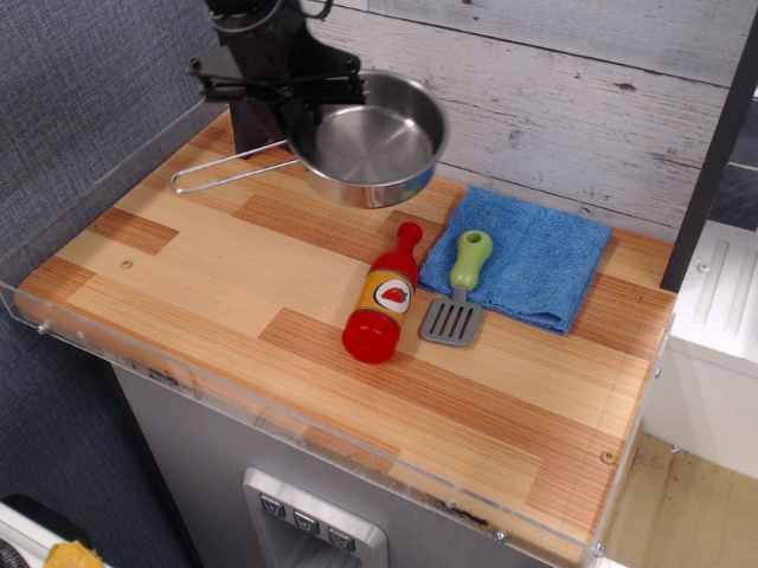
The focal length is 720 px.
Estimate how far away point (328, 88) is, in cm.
41.9
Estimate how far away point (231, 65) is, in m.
0.416
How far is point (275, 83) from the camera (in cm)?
40.5
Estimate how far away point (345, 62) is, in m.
0.401
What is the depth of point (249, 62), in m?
0.394
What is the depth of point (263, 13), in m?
0.362
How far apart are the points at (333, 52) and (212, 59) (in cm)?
7.3
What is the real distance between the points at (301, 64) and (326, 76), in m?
0.018
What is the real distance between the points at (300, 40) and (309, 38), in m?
0.006
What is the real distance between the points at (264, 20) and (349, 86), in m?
0.068
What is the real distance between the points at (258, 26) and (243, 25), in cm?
0.9
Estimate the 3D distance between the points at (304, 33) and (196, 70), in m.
0.067
